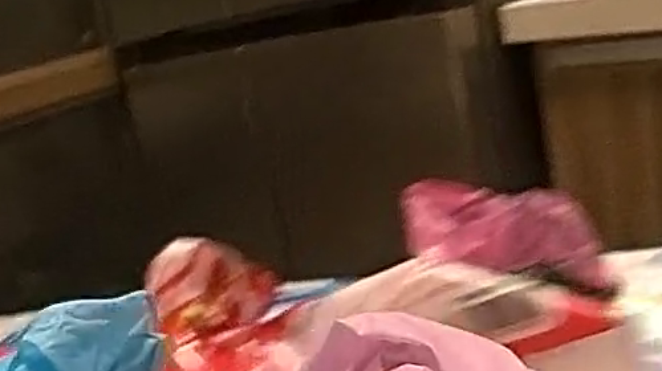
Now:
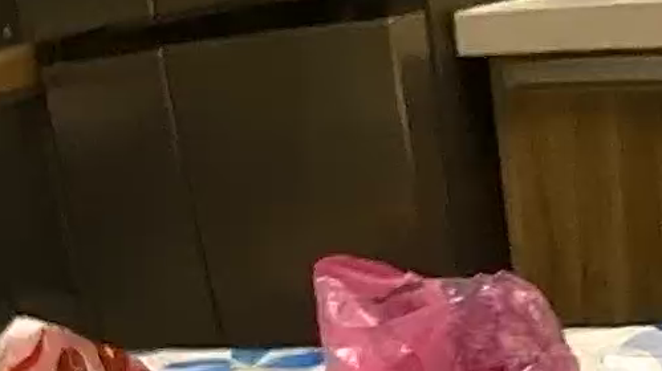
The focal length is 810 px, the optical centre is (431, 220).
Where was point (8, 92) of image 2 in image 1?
[89, 92]
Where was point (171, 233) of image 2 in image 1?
[251, 213]
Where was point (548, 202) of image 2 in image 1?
[589, 169]
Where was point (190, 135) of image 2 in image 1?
[267, 122]
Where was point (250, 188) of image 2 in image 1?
[323, 167]
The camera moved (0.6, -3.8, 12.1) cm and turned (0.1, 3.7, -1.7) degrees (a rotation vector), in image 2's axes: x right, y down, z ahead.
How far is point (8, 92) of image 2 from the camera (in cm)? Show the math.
Match in image 1: (89, 92)
Lens distortion: too large to triangulate
Depth by eye ≈ 119.0 cm
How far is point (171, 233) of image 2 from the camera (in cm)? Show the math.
Match in image 1: (251, 213)
Lens distortion: too large to triangulate
Depth by eye ≈ 109.2 cm
